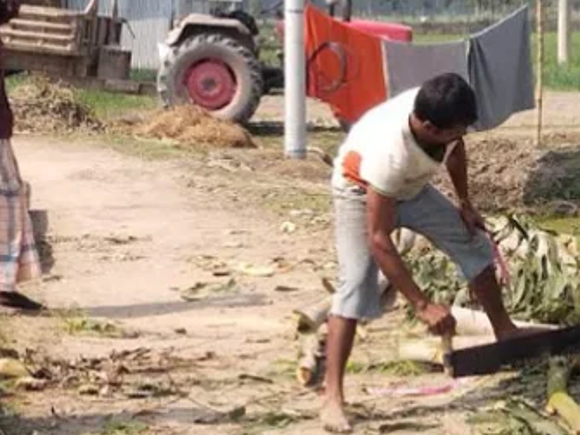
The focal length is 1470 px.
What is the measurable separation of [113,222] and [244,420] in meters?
5.33

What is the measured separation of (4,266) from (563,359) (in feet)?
10.2

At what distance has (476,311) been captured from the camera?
716 centimetres

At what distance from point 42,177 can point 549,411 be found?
27.2 ft

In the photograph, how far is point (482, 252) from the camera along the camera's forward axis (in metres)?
6.19

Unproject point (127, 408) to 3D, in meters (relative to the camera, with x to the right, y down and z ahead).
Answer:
(-0.68, 0.79, 6.12)

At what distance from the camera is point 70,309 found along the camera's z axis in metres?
8.05

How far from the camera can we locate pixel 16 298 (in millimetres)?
7931

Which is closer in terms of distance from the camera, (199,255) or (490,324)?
(490,324)

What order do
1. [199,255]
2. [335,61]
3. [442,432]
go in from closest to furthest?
1. [442,432]
2. [199,255]
3. [335,61]

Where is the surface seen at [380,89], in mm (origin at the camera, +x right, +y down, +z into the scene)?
(1053, -1498, 17143)

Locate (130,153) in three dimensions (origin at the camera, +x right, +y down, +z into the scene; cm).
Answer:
(-167, -67, 1537)

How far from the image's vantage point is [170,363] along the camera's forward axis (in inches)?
272

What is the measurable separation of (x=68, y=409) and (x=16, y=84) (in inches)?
576

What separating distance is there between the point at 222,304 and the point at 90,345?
4.03 ft

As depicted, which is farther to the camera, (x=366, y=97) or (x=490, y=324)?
(x=366, y=97)

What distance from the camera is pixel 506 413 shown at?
18.8 ft

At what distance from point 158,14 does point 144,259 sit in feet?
82.8

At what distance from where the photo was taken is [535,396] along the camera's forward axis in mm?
6063

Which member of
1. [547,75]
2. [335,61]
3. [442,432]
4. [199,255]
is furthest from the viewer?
[547,75]

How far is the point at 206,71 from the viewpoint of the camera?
18149 millimetres

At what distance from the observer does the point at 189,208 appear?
38.8 ft
